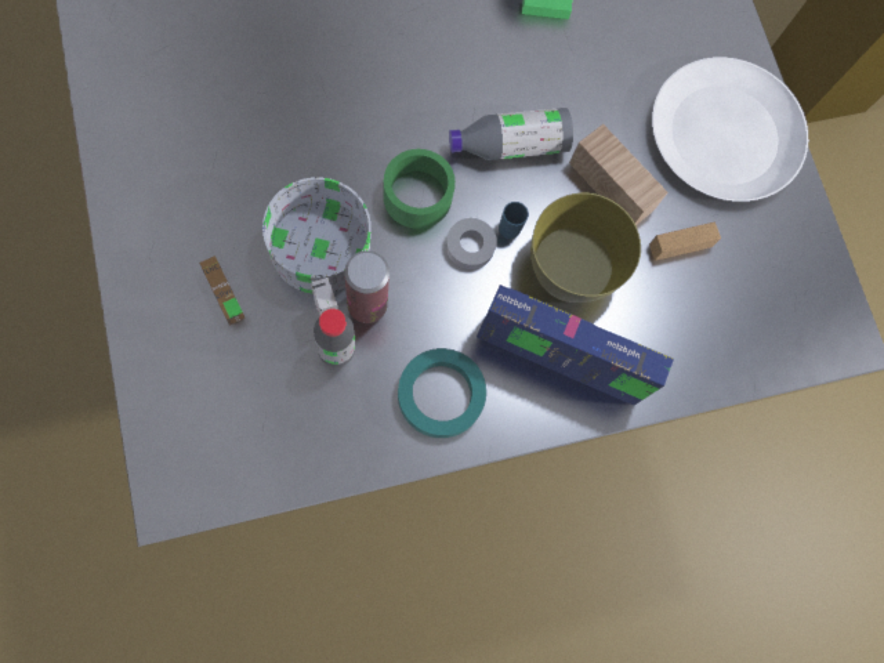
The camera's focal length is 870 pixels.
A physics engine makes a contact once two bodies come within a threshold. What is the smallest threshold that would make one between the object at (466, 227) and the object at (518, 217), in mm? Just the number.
12
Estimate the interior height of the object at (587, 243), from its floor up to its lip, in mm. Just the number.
78
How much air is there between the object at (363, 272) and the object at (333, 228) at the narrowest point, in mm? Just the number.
9
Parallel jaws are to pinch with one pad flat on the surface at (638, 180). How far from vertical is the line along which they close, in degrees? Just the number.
0
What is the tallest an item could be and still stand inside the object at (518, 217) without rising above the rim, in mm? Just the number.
46
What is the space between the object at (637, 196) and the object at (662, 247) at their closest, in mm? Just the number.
32
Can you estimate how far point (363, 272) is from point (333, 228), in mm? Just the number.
176
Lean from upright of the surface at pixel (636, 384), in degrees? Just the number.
0
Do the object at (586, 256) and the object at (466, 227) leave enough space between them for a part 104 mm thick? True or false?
False
